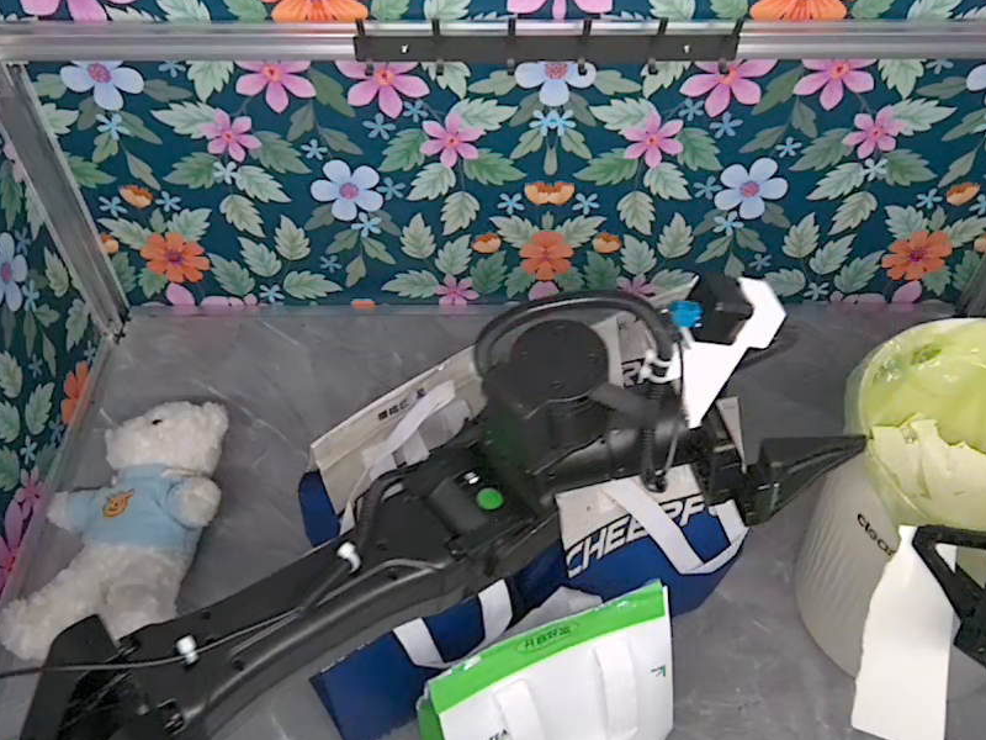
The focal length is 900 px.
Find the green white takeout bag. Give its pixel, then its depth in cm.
(577, 722), 73.8 cm
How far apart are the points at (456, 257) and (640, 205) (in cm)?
24.9
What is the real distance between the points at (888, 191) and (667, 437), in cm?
73.2
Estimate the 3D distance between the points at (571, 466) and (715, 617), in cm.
47.7
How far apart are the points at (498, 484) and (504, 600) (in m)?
0.239
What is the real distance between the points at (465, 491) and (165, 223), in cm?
78.4
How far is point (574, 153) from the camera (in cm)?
108.3
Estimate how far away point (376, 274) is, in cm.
122.5
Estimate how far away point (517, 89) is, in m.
1.014
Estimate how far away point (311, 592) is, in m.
0.484
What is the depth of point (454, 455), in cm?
57.5
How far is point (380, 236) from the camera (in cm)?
117.3
